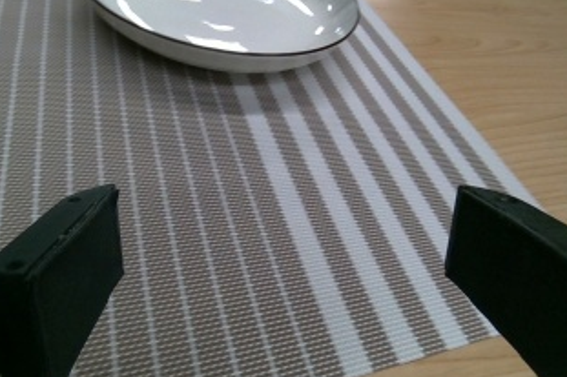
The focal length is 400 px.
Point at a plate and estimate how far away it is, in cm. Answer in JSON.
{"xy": [232, 17], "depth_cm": 28.1}
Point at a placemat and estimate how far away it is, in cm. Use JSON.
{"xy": [288, 172], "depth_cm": 19.7}
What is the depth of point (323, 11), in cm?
28.4
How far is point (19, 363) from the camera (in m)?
0.063
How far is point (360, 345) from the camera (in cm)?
14.8
